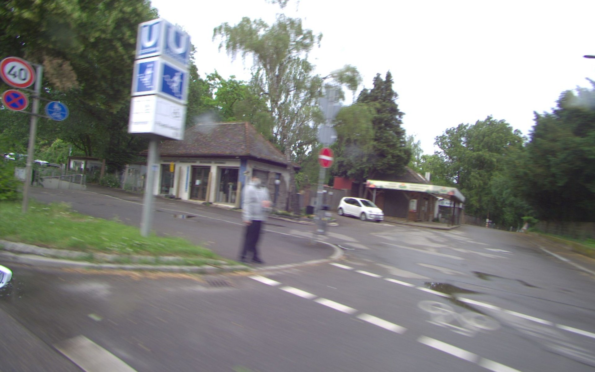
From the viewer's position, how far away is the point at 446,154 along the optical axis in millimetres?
57687

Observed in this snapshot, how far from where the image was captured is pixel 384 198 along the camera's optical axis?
1068 inches

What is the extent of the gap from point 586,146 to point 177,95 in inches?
795

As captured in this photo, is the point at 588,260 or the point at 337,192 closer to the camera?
the point at 588,260

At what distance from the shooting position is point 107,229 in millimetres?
6145

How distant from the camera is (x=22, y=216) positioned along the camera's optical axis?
246 inches

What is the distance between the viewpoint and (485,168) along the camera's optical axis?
56358 millimetres

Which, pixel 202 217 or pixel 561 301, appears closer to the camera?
pixel 561 301

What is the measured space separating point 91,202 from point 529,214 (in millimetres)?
49403

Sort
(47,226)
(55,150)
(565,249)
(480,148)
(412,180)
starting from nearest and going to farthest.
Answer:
1. (47,226)
2. (565,249)
3. (412,180)
4. (55,150)
5. (480,148)

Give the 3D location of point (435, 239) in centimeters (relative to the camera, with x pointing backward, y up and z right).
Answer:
(-1544, -219, 688)

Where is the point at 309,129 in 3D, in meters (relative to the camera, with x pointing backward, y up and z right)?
(-17.04, 3.48, 0.60)

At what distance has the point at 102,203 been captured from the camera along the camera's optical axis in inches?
509

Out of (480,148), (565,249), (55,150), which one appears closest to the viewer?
(565,249)

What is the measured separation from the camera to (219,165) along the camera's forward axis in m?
19.9

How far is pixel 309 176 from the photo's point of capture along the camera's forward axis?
1697 centimetres

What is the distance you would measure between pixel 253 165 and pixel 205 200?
4487 mm

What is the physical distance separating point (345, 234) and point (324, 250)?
5.30 m

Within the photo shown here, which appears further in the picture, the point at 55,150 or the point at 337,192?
the point at 55,150

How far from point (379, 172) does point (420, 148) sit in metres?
51.1

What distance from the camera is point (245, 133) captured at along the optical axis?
2086 cm

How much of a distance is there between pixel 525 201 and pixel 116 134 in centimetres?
4211

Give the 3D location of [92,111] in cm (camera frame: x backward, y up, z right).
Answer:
(-2599, 674, -1755)
